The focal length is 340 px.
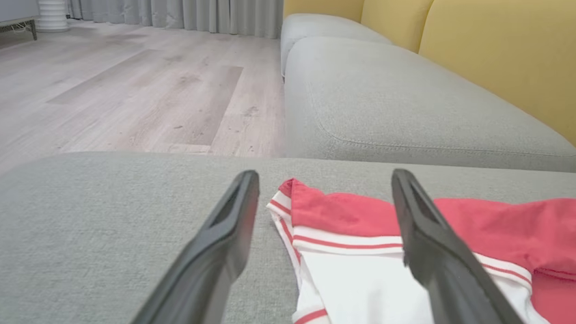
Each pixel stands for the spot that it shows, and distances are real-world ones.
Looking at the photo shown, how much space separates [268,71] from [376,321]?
84.76 inches

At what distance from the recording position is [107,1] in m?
3.249

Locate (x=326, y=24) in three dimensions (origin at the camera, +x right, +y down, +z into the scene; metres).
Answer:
(0.216, -0.778, 1.858)

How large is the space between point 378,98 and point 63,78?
5.573 ft

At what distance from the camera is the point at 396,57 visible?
1.108 metres

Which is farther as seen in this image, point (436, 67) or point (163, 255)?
point (436, 67)

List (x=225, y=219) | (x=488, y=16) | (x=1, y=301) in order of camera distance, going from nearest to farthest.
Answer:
1. (x=225, y=219)
2. (x=1, y=301)
3. (x=488, y=16)

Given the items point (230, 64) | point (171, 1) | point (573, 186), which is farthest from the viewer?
point (171, 1)

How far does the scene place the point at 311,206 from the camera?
239mm

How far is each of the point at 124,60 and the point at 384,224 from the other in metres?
2.298

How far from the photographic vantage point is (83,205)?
11.63 inches

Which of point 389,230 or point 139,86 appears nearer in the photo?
point 389,230

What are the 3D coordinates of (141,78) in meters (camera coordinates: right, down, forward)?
(-0.782, -0.450, 1.853)

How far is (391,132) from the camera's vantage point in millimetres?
561

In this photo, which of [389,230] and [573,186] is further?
[573,186]

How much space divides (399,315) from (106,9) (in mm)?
3897

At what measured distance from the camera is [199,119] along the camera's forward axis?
1.410m

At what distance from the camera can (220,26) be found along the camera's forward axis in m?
3.391

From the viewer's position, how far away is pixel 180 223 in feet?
0.897

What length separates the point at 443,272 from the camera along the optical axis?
0.070 m

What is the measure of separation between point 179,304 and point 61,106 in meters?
1.646

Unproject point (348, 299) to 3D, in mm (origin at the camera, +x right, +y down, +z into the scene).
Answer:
(34, 77, 186)

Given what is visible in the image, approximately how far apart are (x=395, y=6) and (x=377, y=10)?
355 millimetres
